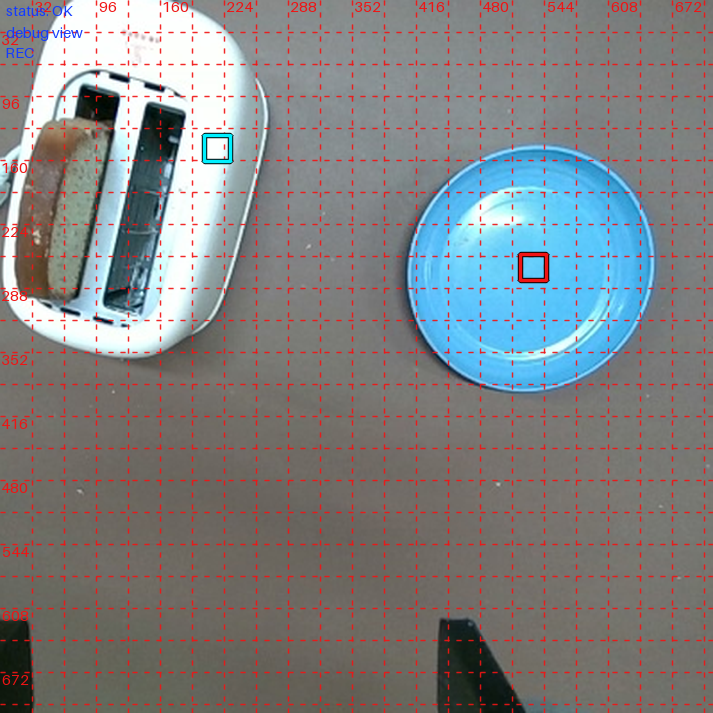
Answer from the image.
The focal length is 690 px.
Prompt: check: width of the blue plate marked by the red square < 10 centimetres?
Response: no

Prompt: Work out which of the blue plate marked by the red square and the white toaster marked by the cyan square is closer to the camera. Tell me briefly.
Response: Closer: the white toaster

